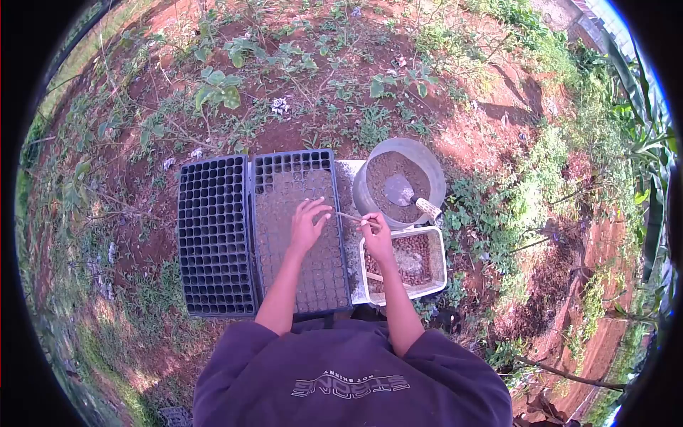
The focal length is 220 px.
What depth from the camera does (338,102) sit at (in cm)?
161.9

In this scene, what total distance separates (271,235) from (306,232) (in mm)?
177

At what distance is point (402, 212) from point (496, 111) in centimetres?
256.6

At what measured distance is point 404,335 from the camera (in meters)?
0.394

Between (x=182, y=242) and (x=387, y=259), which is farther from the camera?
(x=182, y=242)

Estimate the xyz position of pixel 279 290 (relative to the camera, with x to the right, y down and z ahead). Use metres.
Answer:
(-0.145, 0.155, 0.412)

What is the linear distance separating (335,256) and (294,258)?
19.4cm

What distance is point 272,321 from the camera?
35.9cm

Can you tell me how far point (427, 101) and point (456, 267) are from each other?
149.8 centimetres

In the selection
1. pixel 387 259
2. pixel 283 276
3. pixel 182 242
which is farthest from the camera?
pixel 182 242

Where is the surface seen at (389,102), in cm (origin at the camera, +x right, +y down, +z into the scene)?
(32.8, -94.6, 163.6)

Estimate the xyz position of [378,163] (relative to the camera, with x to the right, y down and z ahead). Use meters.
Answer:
(0.086, -0.158, 0.650)

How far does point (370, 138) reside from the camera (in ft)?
4.955

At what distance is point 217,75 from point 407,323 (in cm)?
68.5

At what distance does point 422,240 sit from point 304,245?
0.435 meters

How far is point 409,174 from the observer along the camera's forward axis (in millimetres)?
679

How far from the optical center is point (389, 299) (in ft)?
1.512

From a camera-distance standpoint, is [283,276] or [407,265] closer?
[283,276]

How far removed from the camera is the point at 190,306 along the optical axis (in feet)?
1.784

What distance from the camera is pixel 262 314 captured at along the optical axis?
14.63 inches

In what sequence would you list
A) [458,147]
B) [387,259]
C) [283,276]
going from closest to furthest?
[283,276], [387,259], [458,147]

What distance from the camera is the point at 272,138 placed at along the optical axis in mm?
1448

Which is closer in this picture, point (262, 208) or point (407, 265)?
point (262, 208)
